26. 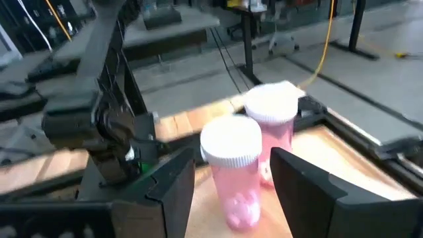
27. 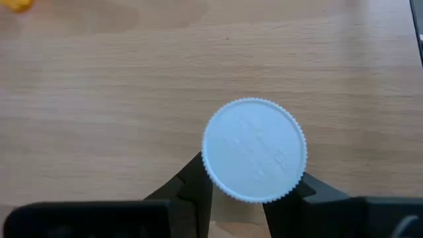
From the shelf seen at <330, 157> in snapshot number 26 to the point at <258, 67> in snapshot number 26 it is 2.46 m.
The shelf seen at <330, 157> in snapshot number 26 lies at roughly 0.33 m from the camera.
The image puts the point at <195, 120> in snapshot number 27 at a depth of 0.13 m.
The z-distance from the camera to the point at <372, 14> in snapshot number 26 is 3.59 m.
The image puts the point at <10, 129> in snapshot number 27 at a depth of 0.14 m.
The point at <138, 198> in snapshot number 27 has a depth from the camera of 0.12 m.
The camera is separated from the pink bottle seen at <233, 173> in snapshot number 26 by 0.09 m.
